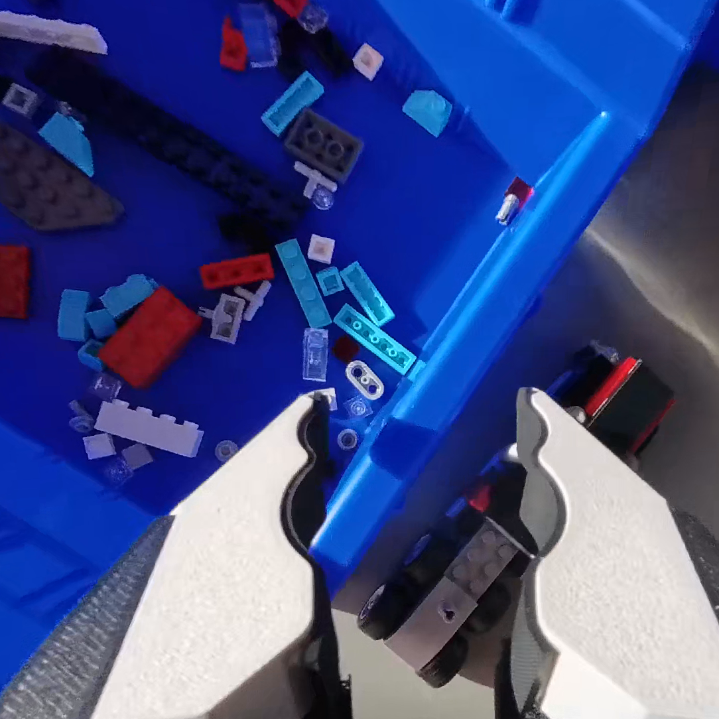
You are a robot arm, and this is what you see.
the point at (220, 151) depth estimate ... 21.0 centimeters
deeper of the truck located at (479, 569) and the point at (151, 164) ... the point at (151, 164)
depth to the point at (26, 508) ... 15.6 centimeters
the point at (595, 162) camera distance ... 16.5 centimeters
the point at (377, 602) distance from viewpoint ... 17.7 centimeters
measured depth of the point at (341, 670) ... 18.8 centimeters
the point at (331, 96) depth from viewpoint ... 22.0 centimeters
